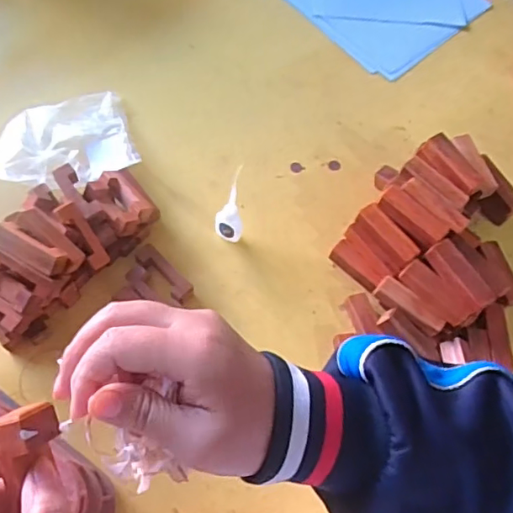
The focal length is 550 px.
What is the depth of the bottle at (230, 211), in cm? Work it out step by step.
Endpoints: (238, 167), (238, 241)
Real span ≈ 8.2 cm
Span in the image = 241 − 167 = 74 px
Depth = focal length × real span / span in the image = 550 × 8.2 / 74 = 60.9 cm
